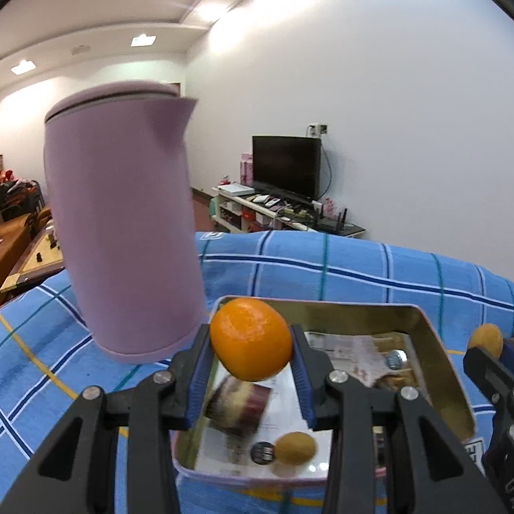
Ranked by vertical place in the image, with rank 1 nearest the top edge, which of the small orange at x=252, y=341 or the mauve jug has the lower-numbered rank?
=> the mauve jug
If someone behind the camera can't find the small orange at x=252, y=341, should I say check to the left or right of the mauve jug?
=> right
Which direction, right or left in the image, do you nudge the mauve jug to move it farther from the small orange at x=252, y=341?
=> left
